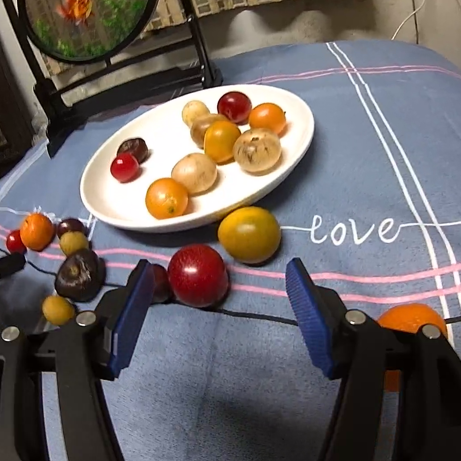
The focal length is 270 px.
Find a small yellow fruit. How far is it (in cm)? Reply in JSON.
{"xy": [58, 309], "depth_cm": 17.5}
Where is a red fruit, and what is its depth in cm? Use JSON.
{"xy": [198, 279], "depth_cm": 15.4}
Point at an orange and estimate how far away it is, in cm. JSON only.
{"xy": [38, 228], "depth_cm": 25.5}
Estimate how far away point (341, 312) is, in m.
0.080
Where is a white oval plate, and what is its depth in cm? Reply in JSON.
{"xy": [117, 204], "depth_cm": 26.5}
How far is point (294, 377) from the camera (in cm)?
12.0
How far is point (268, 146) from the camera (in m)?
0.227
